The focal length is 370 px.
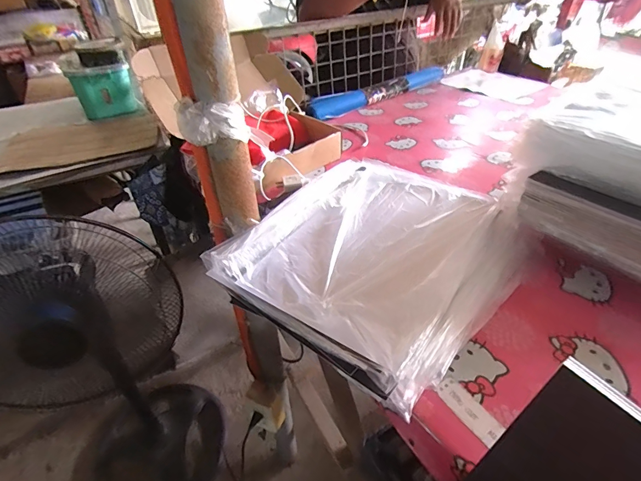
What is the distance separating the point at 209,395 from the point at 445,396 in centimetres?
111.2

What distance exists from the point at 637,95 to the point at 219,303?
1.31 metres

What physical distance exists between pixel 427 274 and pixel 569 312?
211mm

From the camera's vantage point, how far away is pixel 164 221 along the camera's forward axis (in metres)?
1.14

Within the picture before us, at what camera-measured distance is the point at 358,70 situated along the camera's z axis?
1273 millimetres

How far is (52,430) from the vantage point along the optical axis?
4.023 feet

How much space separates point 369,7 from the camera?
3.958 ft

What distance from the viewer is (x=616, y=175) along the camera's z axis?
507mm

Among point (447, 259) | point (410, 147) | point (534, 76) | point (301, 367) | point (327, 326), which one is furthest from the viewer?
point (534, 76)

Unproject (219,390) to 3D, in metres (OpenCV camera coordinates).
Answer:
(-0.373, 0.556, 1.370)

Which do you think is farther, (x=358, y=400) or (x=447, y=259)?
(x=358, y=400)

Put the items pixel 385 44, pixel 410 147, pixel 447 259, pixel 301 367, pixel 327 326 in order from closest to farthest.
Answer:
pixel 327 326 → pixel 447 259 → pixel 410 147 → pixel 301 367 → pixel 385 44

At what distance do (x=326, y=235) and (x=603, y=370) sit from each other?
0.40 meters

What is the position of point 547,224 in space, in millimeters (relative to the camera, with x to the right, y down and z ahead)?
(346, -24, 563)

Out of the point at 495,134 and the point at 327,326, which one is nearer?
the point at 327,326

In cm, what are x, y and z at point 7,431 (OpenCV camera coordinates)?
(-104.3, 63.7, 123.2)

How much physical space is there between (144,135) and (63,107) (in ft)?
1.58

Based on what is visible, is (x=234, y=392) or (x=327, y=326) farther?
(x=234, y=392)

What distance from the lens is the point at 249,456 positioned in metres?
1.14

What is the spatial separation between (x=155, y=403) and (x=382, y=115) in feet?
4.01

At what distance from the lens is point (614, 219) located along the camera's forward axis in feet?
1.62

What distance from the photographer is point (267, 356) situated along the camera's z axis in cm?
80.8

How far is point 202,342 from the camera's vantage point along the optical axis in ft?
4.64
